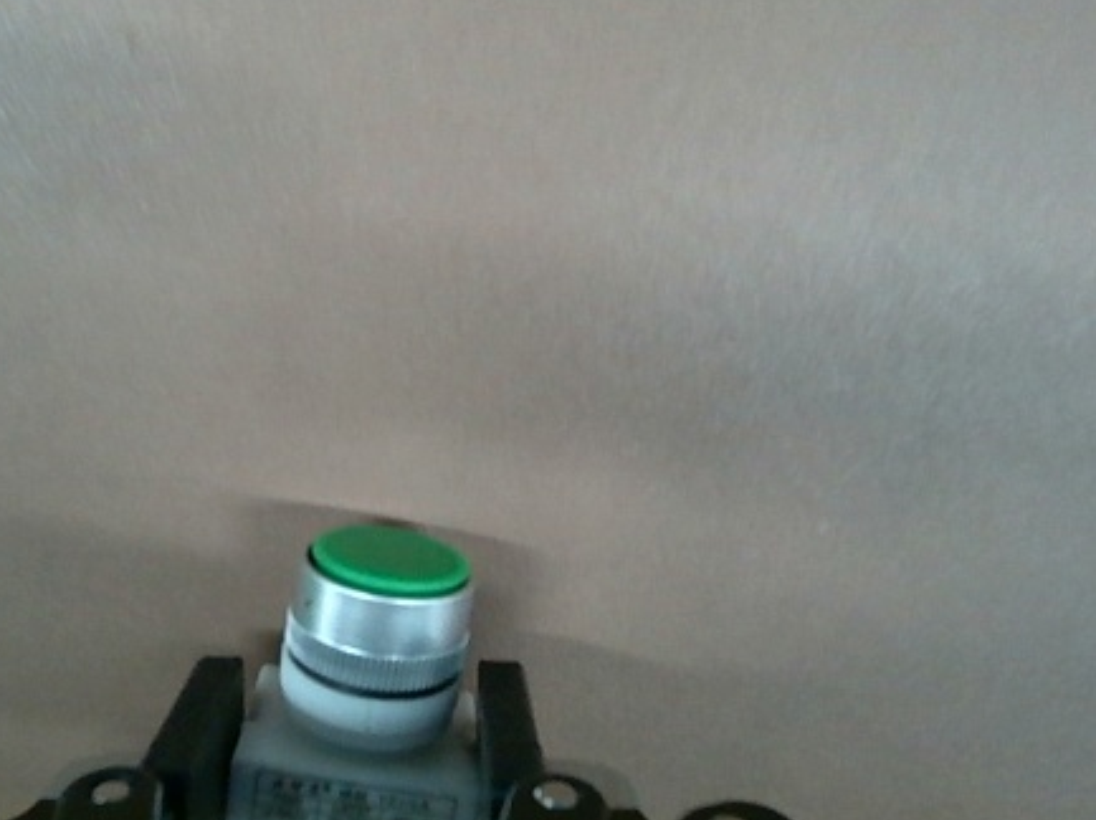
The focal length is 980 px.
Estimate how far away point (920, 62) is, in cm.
15.3
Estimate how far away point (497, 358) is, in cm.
16.0
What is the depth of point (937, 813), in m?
0.177
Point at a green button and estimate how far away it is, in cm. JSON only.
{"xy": [393, 563], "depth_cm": 15.0}
